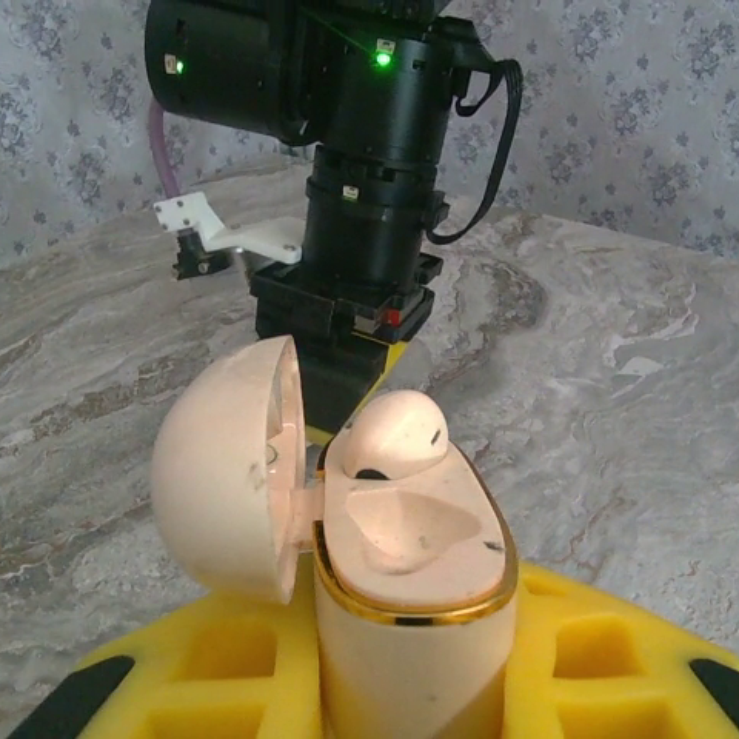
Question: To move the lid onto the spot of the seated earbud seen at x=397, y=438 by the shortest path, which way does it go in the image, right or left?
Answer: Right.

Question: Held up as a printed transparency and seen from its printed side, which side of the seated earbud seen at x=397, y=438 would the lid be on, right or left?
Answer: Left.

